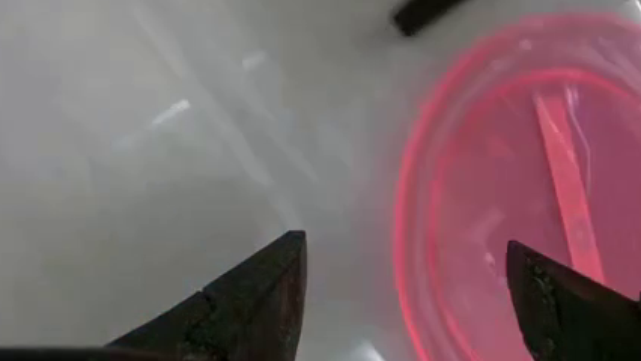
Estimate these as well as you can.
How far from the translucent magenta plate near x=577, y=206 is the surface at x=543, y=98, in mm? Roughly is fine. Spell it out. forty millimetres
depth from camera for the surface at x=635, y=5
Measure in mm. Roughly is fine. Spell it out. one hundred eighty millimetres
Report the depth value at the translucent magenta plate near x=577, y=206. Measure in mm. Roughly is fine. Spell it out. one hundred sixty-four millimetres
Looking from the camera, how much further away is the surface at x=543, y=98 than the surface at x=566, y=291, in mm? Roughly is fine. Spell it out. eighty-seven millimetres
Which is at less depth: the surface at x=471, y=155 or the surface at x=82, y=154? the surface at x=82, y=154
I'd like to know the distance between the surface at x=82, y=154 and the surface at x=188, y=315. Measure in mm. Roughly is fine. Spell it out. seventy-six millimetres
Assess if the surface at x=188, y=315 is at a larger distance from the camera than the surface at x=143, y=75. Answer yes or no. no
